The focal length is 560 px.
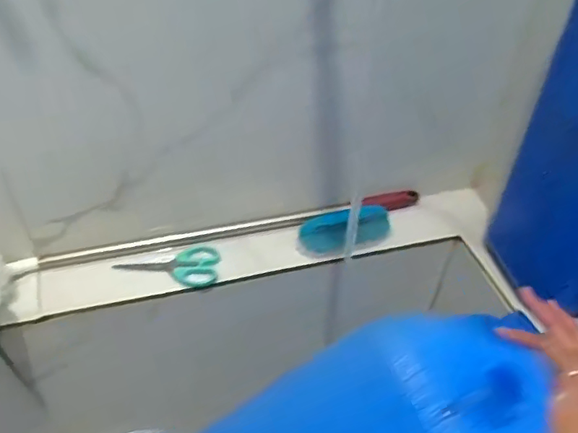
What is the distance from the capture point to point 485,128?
74.9cm

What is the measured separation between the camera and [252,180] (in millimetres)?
694

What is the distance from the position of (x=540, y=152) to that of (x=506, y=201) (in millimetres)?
83

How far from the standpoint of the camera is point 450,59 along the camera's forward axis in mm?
749

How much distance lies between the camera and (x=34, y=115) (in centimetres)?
58.2

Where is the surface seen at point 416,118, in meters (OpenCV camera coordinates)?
(0.187, -0.141, 0.816)

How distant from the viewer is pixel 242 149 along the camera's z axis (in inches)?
26.71

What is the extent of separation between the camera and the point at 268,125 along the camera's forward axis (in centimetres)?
66.3

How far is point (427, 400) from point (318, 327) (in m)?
0.49

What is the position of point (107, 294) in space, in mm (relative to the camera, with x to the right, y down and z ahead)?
(-212, 94, 665)

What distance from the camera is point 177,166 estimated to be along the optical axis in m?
0.68

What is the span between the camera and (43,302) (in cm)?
64.7

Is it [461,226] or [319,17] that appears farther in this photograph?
[461,226]

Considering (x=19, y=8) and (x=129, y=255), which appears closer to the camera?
(x=19, y=8)

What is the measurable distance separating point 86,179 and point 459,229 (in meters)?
0.47

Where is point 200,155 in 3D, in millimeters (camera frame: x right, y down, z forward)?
(-104, -71, 684)

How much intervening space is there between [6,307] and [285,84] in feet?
1.30

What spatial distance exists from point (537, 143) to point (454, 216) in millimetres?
183

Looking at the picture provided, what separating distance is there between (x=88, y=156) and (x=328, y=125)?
0.27 m

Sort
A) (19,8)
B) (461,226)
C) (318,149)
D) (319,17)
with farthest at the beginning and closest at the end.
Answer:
(461,226) > (318,149) > (319,17) > (19,8)

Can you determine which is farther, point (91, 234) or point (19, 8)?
point (91, 234)

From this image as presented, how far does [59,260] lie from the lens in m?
0.68

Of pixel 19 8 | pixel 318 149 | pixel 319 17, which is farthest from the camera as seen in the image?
pixel 318 149
